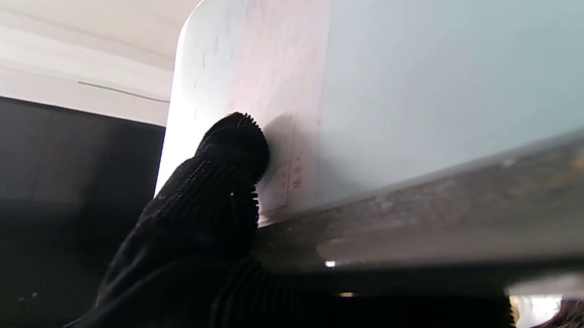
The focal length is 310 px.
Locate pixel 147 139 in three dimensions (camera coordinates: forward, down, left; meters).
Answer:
(2.067, -0.164, 0.954)

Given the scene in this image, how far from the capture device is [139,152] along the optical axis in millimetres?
2016

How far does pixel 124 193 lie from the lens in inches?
74.81

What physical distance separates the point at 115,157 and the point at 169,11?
159.0cm

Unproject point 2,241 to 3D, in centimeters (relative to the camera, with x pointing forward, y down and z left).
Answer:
(172.6, 42.8, 159.4)

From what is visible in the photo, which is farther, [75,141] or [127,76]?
[75,141]

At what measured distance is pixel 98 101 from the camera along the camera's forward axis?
2.479ft

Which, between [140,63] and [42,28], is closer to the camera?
[42,28]

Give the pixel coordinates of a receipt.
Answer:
(287, 176)

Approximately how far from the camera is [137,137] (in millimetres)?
2039

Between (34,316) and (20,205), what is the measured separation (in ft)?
1.868

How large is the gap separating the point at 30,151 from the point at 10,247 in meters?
0.550

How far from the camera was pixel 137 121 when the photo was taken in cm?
84.3

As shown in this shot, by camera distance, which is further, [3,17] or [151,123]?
[151,123]

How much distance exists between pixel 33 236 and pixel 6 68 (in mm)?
1554

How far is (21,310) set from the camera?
5.149 ft

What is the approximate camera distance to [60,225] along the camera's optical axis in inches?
69.42

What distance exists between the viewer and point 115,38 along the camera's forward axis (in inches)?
24.71
